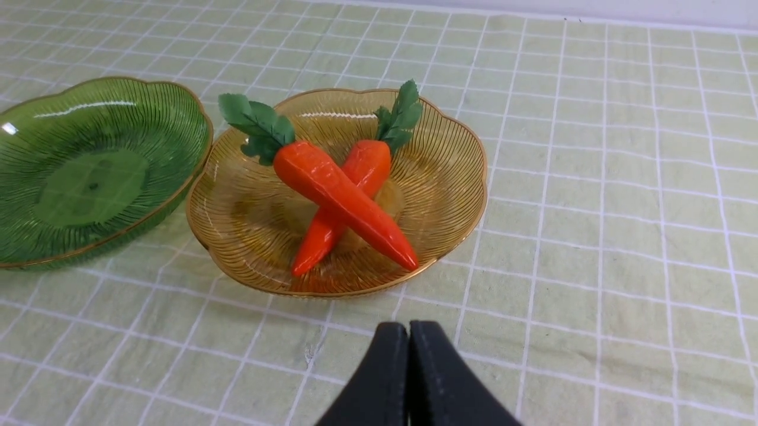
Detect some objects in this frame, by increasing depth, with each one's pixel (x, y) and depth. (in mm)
red carrot: [305, 168], 426 mm
red carrot: [368, 165], 466 mm
amber glass bowl: [252, 225], 472 mm
green glass bowl: [87, 168], 543 mm

